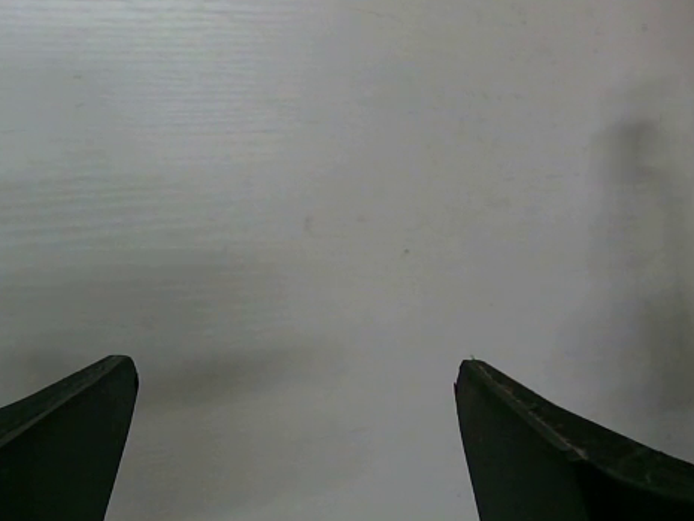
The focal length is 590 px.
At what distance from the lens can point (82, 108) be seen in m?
0.21

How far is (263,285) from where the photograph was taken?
259 millimetres

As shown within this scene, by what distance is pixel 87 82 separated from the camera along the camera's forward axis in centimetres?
21.3

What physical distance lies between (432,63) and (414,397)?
0.16 metres

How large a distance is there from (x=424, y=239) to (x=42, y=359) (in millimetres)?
178

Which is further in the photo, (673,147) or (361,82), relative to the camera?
(673,147)

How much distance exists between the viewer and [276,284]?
26.1 cm

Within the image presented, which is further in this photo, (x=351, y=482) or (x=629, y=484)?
(x=351, y=482)

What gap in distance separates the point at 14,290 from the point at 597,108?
0.29m

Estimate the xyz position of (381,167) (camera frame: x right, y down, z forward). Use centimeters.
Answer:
(1.5, -4.1, 27.0)

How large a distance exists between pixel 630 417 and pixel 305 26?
0.32 metres

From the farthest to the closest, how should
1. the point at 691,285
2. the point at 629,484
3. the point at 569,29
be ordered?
the point at 691,285 → the point at 569,29 → the point at 629,484

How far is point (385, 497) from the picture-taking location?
31.6 cm

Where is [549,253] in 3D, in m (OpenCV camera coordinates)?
(0.109, -0.004, 0.322)

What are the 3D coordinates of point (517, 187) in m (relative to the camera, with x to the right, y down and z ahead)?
(0.085, -0.036, 0.303)

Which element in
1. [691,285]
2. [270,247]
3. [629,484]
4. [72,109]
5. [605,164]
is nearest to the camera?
[629,484]

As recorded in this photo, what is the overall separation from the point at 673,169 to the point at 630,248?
50 millimetres

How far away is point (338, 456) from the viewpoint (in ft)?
0.97

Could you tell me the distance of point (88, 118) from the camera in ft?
0.71

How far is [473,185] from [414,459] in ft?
0.49

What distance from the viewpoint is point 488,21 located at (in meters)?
0.28

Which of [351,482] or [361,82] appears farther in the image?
[351,482]

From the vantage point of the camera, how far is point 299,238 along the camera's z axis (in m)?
0.26
